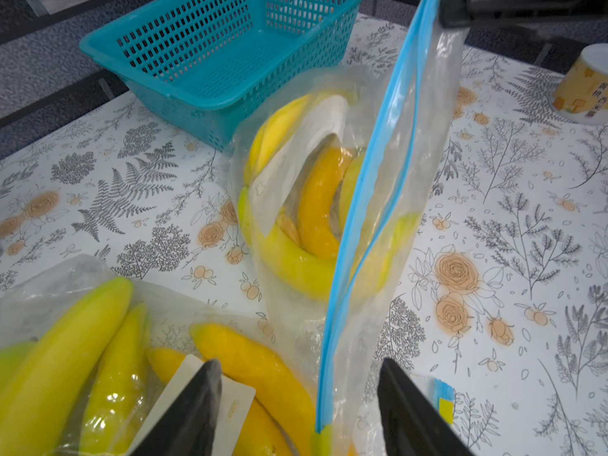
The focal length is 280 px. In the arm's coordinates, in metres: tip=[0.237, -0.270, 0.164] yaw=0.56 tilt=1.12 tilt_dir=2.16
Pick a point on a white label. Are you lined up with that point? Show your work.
White label: pixel (237, 392)
Where the gripper would land if it went straight down: (306, 406)
Error right in the picture ≈ -0.042 m
Error up in the picture ≈ 0.005 m
Picture right, in the arm's axes = (cos(yaw), sin(yaw)) = (cos(0.56), sin(0.56)) = (0.847, 0.531)
Picture up, in the arm's axes = (-sin(yaw), cos(yaw)) = (-0.531, 0.847)
Move = error right × picture right + error up × picture up = -0.042 × (0.847, 0.531) + 0.005 × (-0.531, 0.847) = (-0.038, -0.018) m
Target = tip + move = (0.237, -0.270) + (-0.038, -0.018) = (0.199, -0.288) m
Distance to move = √((-0.038)² + (-0.018)²) = 0.042 m
Lined up (within 0.02 m)? 0.042 ≥ 0.02, so no
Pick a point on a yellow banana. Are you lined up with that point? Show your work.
Yellow banana: pixel (22, 427)
Where the gripper would land if it went straight down: (306, 406)
Error right in the picture ≈ -0.148 m
Error up in the picture ≈ -0.011 m
Picture right, in the arm's axes = (cos(yaw), sin(yaw)) = (cos(0.56), sin(0.56)) = (0.847, 0.531)
Picture up, in the arm's axes = (-sin(yaw), cos(yaw)) = (-0.531, 0.847)
Move = error right × picture right + error up × picture up = -0.148 × (0.847, 0.531) + (-0.011) × (-0.531, 0.847) = (-0.120, -0.088) m
Target = tip + move = (0.237, -0.270) + (-0.120, -0.088) = (0.117, -0.358) m
Distance to move = √((-0.120)² + (-0.088)²) = 0.149 m
Lined up (within 0.02 m)? 0.149 ≥ 0.02, so no
